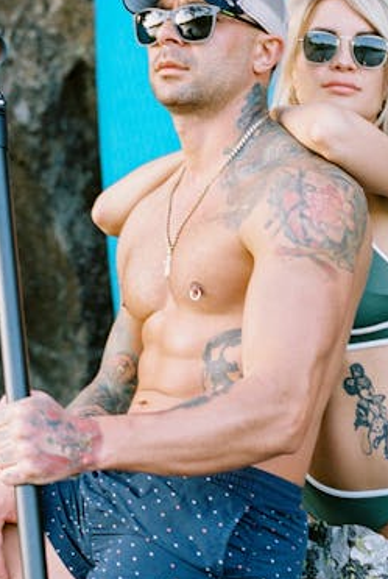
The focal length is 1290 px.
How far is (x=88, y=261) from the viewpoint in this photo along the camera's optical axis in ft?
15.2

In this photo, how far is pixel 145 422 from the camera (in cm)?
190

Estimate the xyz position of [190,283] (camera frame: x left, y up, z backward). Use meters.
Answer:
(0.01, 0.01, -2.26)

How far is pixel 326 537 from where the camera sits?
2273 millimetres

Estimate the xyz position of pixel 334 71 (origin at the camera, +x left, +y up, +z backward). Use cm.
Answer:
(-31, 48, -283)

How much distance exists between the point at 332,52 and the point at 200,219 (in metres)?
0.75

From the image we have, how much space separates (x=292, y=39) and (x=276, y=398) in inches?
47.7

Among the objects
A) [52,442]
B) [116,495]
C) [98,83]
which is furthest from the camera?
[98,83]

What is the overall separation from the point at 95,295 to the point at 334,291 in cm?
268

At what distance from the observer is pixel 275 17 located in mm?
2284

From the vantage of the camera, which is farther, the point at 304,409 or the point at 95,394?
the point at 95,394

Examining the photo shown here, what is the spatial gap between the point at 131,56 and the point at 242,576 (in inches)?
97.1

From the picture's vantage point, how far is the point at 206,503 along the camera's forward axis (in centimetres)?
208

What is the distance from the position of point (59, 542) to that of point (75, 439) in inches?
18.9

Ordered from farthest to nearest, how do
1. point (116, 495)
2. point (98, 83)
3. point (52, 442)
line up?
point (98, 83) → point (116, 495) → point (52, 442)

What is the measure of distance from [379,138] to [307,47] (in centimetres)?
42

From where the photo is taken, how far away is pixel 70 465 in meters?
1.84

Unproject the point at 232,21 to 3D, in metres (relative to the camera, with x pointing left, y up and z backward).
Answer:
(-0.07, 0.47, -2.23)

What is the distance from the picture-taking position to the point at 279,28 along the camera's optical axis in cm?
229

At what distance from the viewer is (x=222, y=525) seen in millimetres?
2066

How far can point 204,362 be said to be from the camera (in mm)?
2225

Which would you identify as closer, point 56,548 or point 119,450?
point 119,450
